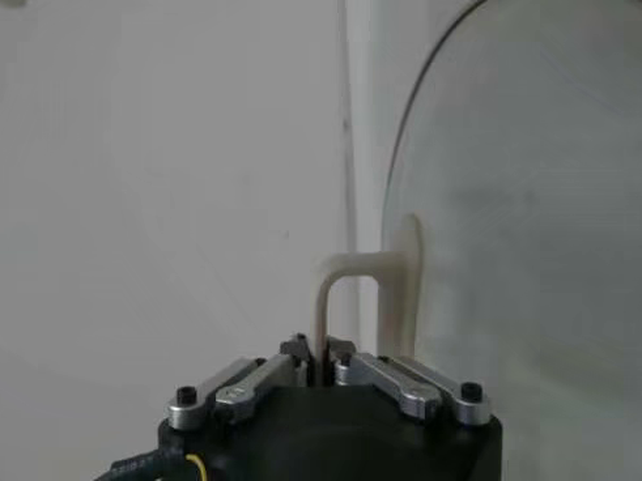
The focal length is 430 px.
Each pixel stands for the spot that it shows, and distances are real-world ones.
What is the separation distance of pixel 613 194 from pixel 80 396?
48.9 centimetres

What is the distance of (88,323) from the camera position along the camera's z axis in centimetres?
42.6

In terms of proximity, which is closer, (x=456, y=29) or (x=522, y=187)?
(x=522, y=187)

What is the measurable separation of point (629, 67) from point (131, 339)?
448 millimetres

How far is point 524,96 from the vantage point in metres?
0.178

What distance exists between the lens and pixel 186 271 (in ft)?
1.434

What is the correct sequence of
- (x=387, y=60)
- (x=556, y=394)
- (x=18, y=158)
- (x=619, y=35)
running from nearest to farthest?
(x=619, y=35), (x=556, y=394), (x=387, y=60), (x=18, y=158)

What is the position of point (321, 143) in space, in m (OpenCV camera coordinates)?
(-0.001, -0.100, 0.445)

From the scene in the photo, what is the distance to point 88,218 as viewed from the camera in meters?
0.411

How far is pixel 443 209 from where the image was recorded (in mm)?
253

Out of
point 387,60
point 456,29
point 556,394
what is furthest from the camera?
point 387,60

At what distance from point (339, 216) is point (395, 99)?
0.545 ft

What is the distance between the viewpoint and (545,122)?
0.549 feet

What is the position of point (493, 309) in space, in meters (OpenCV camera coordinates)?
(0.082, 0.033, 0.211)

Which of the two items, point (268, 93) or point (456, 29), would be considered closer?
point (456, 29)

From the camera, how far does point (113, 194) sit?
1.351ft

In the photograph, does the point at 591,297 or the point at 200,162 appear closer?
the point at 591,297

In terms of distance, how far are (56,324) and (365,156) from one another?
35.2 centimetres

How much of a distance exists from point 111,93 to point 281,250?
0.741ft

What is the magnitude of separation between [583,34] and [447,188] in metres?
0.109

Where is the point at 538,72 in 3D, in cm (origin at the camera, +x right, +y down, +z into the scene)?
(8.3, -6.4, 16.9)

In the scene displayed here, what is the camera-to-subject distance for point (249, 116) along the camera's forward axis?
42.7 centimetres

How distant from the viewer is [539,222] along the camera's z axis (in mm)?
175
